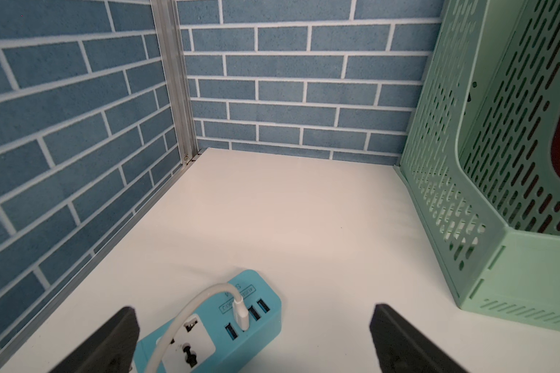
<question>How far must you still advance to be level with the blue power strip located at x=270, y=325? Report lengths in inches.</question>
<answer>About 2.3 inches.</answer>
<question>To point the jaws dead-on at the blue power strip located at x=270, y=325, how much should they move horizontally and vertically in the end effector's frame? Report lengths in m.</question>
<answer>Right 0.012 metres, down 0.105 metres.</answer>
